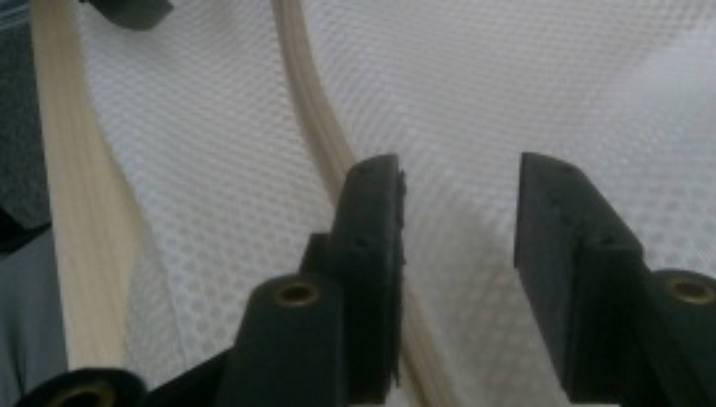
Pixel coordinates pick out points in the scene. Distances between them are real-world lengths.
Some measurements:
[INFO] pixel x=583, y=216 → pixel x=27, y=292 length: 9 in
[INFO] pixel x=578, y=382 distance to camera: 3 in
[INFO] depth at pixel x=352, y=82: 7 in
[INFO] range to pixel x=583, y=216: 3 in
